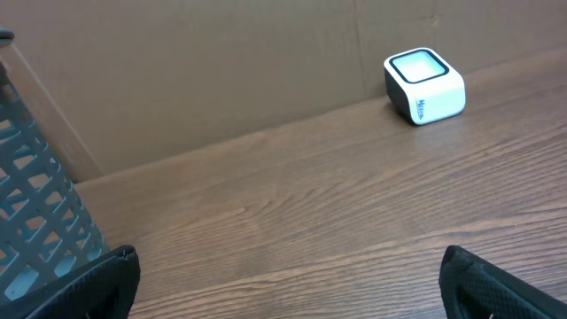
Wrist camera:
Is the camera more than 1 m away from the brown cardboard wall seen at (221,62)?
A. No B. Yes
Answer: A
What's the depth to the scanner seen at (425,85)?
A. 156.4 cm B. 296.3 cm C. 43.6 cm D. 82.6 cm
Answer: C
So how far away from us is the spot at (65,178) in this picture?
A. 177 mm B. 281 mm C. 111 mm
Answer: B
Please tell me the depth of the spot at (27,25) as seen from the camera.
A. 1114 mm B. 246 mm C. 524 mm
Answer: C
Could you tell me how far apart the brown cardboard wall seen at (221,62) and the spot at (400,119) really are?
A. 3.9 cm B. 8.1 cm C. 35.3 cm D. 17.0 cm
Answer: C
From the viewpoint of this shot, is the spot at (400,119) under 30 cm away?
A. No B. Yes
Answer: A
